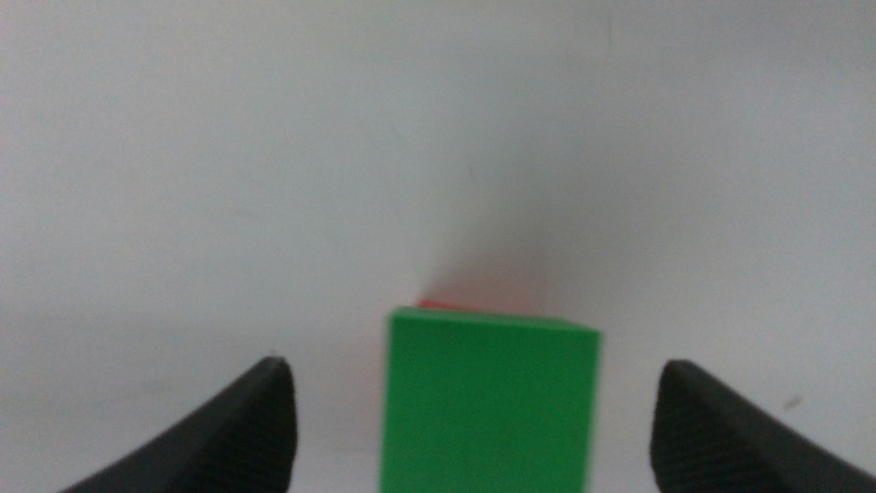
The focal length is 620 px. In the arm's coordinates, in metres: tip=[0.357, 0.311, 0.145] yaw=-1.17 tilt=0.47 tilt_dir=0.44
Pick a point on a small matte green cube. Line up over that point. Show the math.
Small matte green cube: at (490, 378)
Spot straight below the gripper: (467, 386)
Error right in the image ≈ 0.007 m
Error up in the image ≈ 0.003 m
Image right, in the arm's axes = (cos(yaw), sin(yaw)) = (cos(-1.17), sin(-1.17)) = (0.390, -0.921)
Image up, in the arm's axes = (-sin(yaw), cos(yaw)) = (0.921, 0.390)
Move = error right · image right + error up · image up = 0.007 · (0.390, -0.921) + 0.003 · (0.921, 0.390) = (0.005, -0.005) m
Goal = tip + move = (0.357, 0.311) + (0.005, -0.005) = (0.362, 0.306) m
Distance to move = √(0.005² + (-0.005)²) = 0.007 m
Already lined up (within 0.02 m)? 0.007 < 0.02, so yes
